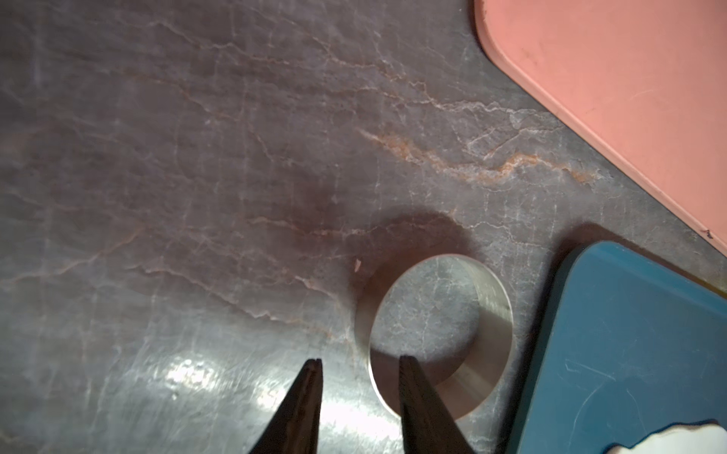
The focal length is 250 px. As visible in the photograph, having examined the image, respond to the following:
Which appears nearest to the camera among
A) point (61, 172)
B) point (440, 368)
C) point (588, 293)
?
point (61, 172)

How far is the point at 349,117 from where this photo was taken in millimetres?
134

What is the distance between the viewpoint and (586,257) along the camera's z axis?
0.577 feet

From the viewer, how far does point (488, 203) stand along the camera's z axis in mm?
159

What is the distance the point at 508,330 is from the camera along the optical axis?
140mm

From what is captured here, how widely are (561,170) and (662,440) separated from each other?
0.220 m

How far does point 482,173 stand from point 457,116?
0.036m

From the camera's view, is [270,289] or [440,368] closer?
[270,289]

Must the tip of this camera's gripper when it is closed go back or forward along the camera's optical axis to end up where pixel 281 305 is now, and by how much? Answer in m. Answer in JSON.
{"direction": "forward", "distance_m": 0.032}

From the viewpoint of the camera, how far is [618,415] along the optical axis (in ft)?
0.626

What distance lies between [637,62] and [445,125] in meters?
0.167

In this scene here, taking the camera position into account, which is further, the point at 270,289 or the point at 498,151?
the point at 498,151

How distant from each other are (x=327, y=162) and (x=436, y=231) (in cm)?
7.2

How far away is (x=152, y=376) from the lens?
0.114 m

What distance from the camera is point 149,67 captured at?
0.110 m

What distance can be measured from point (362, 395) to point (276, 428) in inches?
3.51

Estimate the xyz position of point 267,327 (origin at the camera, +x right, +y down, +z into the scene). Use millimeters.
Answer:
(-46, 47, 126)

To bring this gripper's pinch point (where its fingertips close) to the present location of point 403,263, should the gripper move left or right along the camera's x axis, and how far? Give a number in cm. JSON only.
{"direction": "right", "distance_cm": 2.4}

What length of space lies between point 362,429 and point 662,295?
9.82 inches

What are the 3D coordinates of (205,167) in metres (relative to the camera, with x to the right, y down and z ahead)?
(-0.071, -0.025, 0.117)

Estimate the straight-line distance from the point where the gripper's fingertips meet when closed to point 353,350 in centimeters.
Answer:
4.4

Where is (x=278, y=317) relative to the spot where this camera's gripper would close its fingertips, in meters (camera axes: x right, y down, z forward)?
(-0.041, -0.007, 0.032)

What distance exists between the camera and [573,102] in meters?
0.171

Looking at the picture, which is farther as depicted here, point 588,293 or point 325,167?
point 588,293

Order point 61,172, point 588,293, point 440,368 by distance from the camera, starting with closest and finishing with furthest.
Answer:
point 61,172 → point 440,368 → point 588,293

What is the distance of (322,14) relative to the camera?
0.128 metres

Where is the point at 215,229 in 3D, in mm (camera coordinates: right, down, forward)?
(-68, 2, 119)
